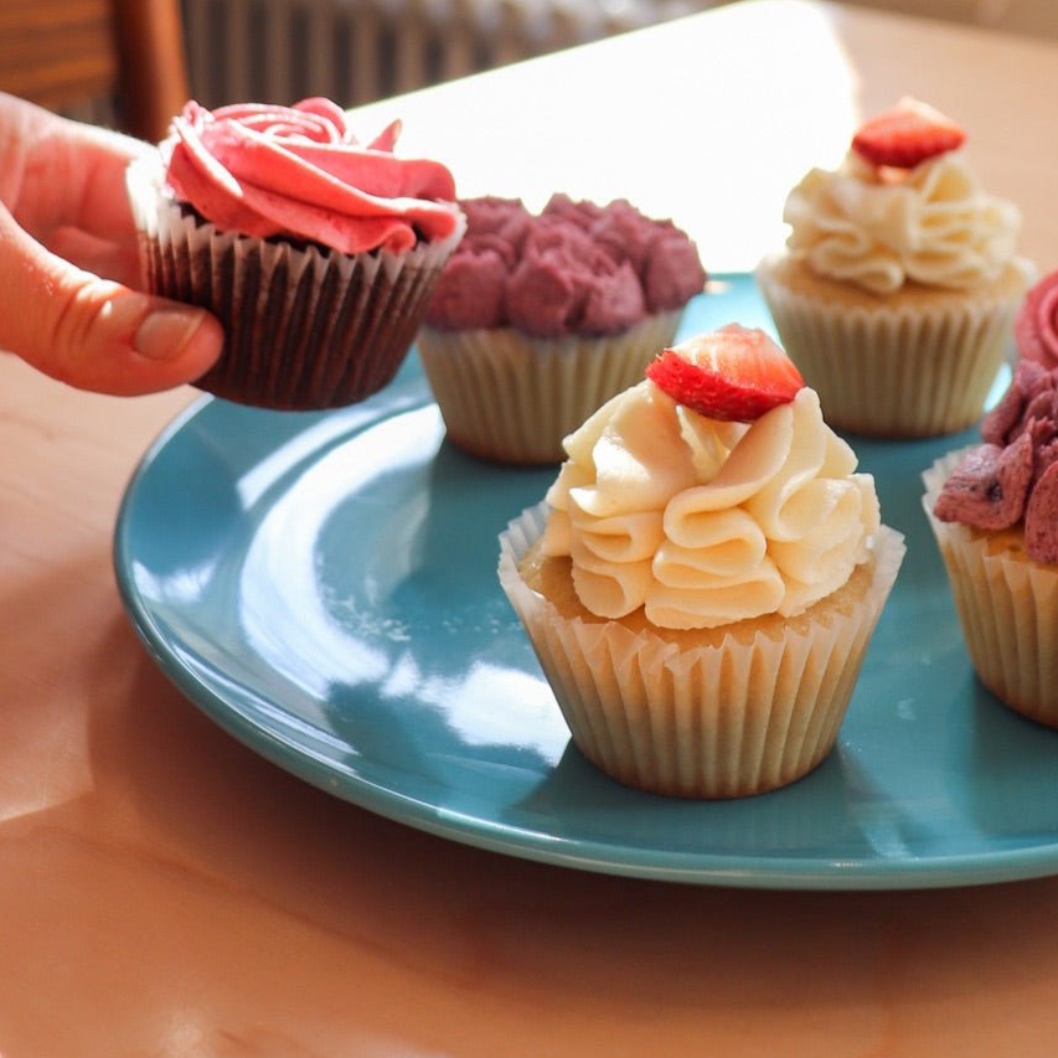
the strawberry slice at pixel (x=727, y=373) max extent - 3 cm
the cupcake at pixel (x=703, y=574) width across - 7 cm
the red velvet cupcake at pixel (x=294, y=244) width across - 7 cm
